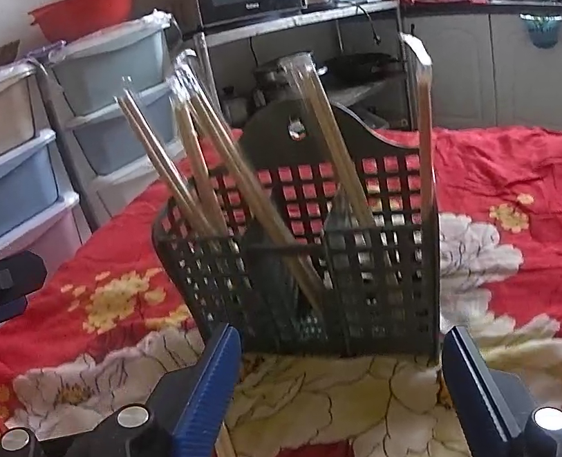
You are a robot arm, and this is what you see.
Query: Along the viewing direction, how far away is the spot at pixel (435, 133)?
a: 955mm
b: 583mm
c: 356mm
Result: b
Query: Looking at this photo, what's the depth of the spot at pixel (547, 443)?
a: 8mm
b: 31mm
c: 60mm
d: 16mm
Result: c
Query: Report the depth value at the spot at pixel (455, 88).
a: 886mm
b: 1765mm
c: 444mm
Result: b
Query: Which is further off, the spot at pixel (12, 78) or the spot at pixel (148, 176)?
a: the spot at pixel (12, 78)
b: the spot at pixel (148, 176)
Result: b
